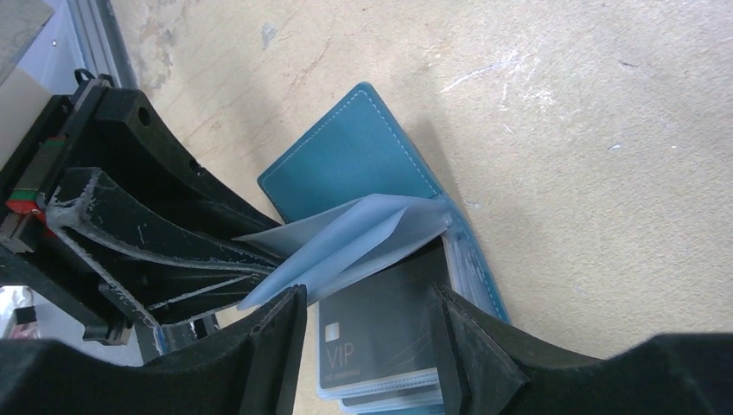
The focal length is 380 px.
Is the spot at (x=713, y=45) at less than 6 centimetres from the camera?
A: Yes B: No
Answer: B
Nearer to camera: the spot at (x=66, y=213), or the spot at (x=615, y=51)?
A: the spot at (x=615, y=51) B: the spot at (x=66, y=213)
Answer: B
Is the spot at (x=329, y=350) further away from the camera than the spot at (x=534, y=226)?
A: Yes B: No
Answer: A
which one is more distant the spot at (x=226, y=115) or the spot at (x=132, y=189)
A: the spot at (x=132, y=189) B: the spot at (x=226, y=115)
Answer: B
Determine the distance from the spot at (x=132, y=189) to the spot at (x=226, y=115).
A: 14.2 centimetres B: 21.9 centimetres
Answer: A
